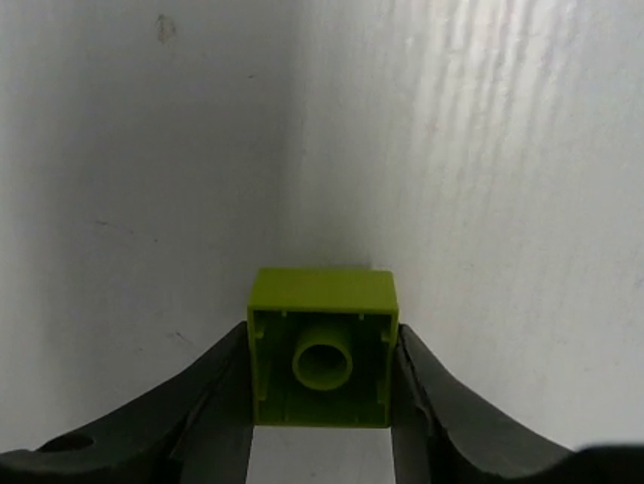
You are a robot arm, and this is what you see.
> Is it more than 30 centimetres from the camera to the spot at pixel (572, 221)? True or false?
False
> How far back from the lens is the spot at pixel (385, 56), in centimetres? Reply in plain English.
Looking through the camera, the spot at pixel (385, 56) is about 13 centimetres away.
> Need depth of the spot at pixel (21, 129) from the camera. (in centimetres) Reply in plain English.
The range from the camera to the spot at pixel (21, 129) is 14 centimetres.
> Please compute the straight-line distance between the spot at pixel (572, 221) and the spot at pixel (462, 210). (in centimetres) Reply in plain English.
The spot at pixel (572, 221) and the spot at pixel (462, 210) sit about 3 centimetres from each other.
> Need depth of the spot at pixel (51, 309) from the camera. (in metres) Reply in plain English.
The camera sees the spot at pixel (51, 309) at a depth of 0.16 metres.
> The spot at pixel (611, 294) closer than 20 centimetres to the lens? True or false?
True
